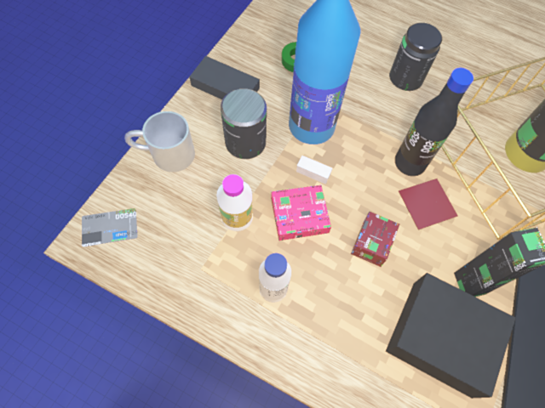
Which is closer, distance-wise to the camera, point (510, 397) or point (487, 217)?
point (510, 397)

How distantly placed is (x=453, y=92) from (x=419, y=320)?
0.321 metres

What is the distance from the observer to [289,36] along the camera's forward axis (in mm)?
923

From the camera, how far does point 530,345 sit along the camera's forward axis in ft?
2.157

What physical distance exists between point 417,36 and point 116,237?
61.9 cm

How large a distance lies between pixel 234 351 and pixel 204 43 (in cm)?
167.1

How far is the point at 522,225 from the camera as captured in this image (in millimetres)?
753

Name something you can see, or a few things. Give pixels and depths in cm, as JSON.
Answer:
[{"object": "box", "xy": [503, 262], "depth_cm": 57.2}, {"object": "tile", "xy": [427, 204], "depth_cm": 76.3}, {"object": "bottle", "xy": [274, 278], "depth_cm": 59.2}]

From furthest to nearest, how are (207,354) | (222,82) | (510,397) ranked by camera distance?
(207,354) > (222,82) > (510,397)

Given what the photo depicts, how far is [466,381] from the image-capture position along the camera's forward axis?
0.585 meters

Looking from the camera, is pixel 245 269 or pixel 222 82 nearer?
pixel 245 269

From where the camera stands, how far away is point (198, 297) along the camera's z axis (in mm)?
693

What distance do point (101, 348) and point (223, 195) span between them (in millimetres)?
1059

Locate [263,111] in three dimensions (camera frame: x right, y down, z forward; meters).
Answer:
(-0.014, -0.147, 0.708)

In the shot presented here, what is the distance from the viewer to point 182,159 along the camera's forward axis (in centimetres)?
75.7

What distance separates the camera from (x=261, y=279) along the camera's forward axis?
60.9cm

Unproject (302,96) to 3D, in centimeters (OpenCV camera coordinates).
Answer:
(4.8, -17.0, 70.3)

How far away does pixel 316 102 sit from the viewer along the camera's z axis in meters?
0.700
